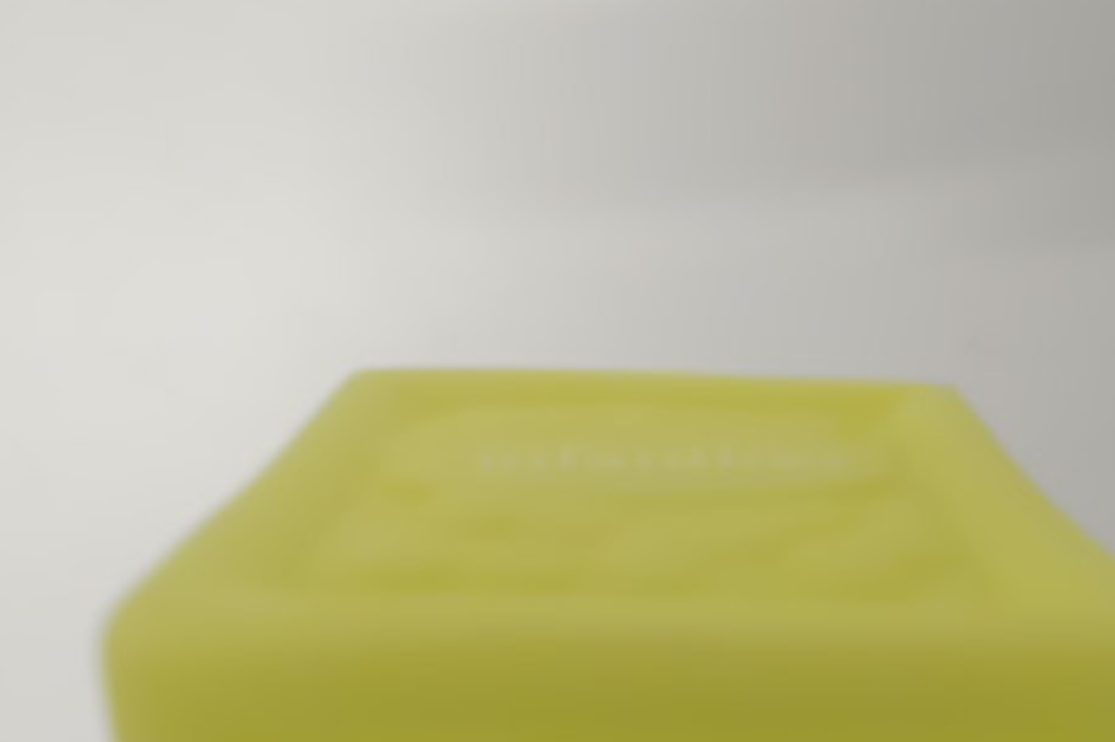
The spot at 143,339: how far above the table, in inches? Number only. 0.0
